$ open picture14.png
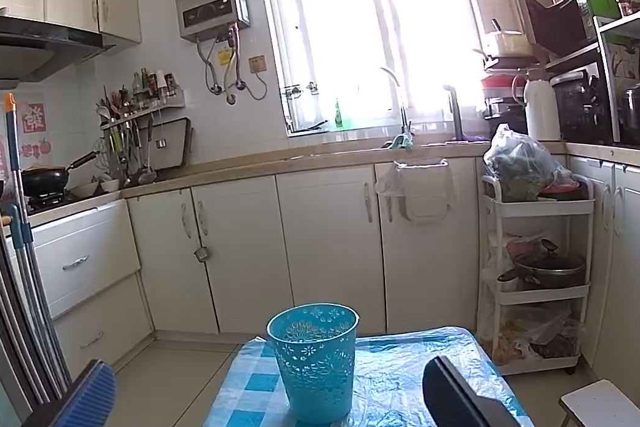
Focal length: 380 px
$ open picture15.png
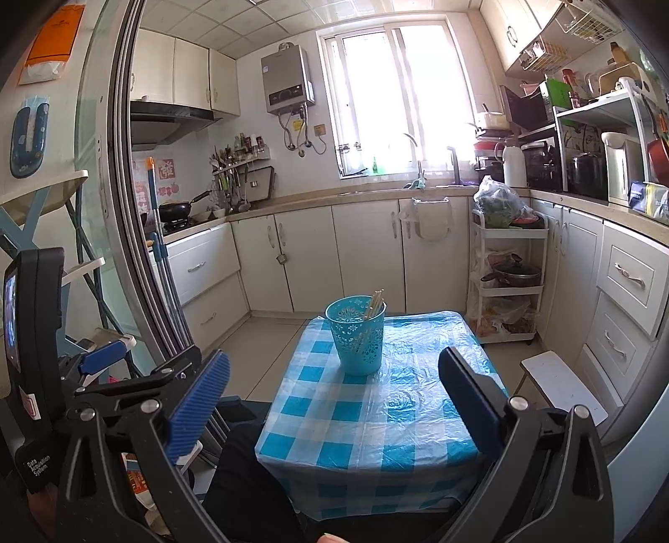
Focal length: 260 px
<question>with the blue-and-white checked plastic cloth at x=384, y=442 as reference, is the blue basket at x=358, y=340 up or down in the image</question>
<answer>up</answer>
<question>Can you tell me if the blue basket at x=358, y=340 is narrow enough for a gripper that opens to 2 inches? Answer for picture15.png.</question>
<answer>No.</answer>
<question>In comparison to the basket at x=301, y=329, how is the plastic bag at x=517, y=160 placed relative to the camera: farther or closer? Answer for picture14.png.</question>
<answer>farther</answer>
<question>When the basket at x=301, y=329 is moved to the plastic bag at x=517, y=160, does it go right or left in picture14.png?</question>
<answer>right</answer>
